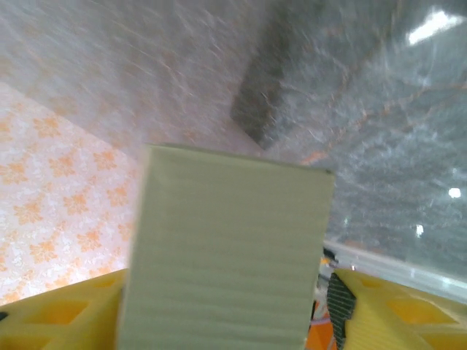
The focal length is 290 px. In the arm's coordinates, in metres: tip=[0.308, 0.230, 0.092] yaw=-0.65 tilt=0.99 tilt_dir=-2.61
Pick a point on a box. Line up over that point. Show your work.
Box: at (226, 248)
Going straight down, the gripper lands at: (333, 99)
Error right in the picture ≈ -0.008 m
Error up in the picture ≈ 0.032 m, after correcting for the viewing angle (in raw pixels, the point is below the landing spot)
Picture right, in the arm's axes = (cos(yaw), sin(yaw)) = (cos(-0.65), sin(-0.65)) = (0.796, -0.605)
Picture up, in the arm's axes = (-sin(yaw), cos(yaw)) = (0.605, 0.796)
Move = error right × picture right + error up × picture up = -0.008 × (0.796, -0.605) + 0.032 × (0.605, 0.796) = (0.013, 0.030) m
Target = tip + move = (0.308, 0.230) + (0.013, 0.030) = (0.321, 0.260) m
Distance to move = √(0.013² + 0.030²) = 0.033 m
Lined up already (within 0.02 m)? 0.033 ≥ 0.02, so no
